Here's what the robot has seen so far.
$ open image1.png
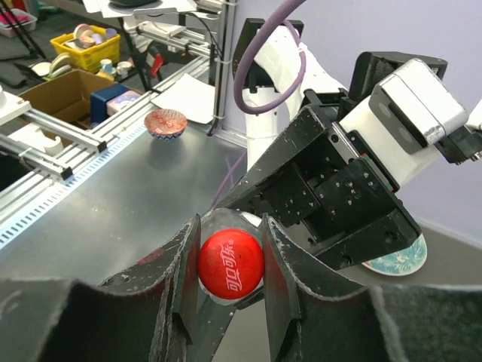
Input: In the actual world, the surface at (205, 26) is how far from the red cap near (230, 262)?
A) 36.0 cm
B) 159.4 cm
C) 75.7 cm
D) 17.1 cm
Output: C
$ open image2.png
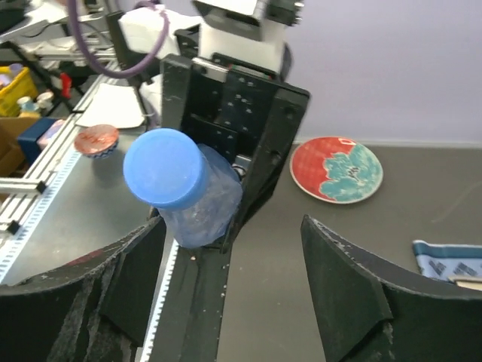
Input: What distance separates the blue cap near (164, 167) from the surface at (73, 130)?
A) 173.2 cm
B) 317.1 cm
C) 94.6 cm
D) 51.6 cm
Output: C
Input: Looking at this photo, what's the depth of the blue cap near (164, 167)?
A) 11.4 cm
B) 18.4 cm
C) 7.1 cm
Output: A
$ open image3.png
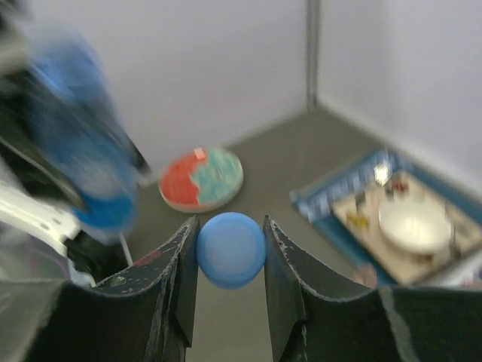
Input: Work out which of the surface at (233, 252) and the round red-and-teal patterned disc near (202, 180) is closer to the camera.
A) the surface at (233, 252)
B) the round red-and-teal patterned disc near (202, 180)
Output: A
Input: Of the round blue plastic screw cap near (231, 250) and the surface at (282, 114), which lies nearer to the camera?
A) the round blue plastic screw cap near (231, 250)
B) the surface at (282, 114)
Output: A
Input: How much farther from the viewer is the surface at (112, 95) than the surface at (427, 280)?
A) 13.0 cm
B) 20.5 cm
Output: B
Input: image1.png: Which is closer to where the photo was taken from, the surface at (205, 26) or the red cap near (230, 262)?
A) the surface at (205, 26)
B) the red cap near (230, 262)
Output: B
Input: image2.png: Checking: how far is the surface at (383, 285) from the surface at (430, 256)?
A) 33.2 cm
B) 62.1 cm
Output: B
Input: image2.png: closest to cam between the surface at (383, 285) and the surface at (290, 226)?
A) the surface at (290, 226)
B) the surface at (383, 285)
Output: B
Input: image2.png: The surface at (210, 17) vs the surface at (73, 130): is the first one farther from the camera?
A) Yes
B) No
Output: B
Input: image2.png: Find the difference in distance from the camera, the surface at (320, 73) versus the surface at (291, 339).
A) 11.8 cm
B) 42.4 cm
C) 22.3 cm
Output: C
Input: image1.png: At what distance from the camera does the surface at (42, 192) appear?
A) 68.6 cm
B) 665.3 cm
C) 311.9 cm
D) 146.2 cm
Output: A
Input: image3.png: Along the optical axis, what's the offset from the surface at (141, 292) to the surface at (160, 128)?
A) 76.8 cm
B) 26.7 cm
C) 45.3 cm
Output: A
